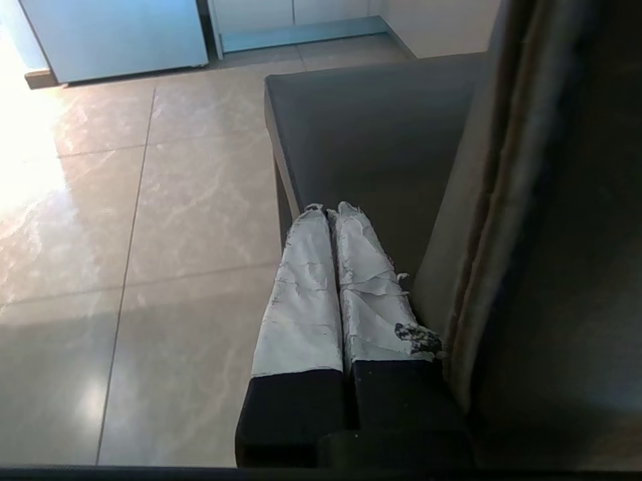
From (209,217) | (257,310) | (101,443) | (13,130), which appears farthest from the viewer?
(13,130)

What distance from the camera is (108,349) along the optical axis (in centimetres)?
84.6

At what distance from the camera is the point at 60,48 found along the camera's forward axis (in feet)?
5.24

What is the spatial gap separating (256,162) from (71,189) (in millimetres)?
529

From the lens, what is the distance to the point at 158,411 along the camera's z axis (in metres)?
0.77

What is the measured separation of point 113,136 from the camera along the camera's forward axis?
134.1 centimetres

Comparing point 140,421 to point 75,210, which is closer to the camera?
point 140,421

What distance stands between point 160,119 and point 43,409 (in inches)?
37.64

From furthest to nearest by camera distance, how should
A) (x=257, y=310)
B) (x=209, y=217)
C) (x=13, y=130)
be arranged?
(x=13, y=130) > (x=209, y=217) > (x=257, y=310)

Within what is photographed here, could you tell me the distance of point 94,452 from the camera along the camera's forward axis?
71.4 centimetres

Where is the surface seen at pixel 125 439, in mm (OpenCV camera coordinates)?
(-345, 351, 730)

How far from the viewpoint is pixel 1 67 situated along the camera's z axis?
1.66 m

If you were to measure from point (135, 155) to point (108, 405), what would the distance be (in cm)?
77.4

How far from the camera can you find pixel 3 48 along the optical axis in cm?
178.8

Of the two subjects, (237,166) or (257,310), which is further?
(237,166)

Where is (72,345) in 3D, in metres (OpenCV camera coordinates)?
(-0.512, 0.215, 0.849)

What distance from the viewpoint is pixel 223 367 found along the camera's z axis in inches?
32.47

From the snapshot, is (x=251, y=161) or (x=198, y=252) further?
(x=251, y=161)

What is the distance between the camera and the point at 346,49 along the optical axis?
1703mm

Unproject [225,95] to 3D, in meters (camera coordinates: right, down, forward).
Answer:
(-0.338, -0.506, 1.490)

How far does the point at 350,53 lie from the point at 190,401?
1.41m

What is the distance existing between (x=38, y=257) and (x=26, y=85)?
0.95 m

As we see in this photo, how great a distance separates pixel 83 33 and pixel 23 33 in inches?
8.63
